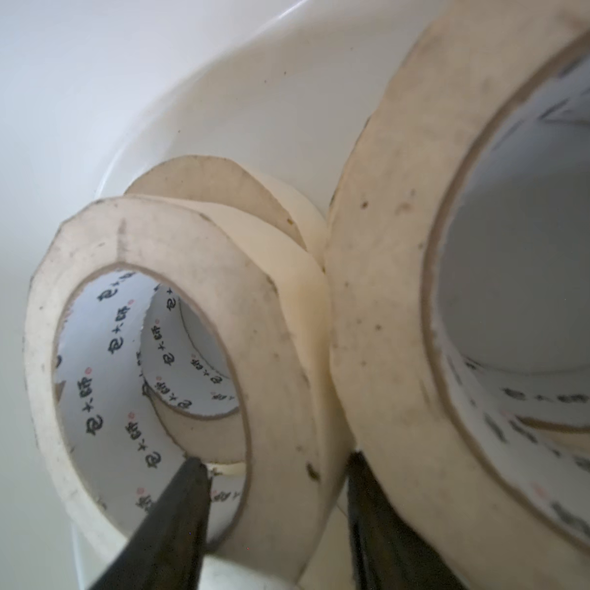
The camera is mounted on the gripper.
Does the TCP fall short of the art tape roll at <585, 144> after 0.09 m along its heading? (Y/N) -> N
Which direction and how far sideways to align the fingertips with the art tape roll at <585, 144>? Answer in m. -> Best guess: 0.090 m right.
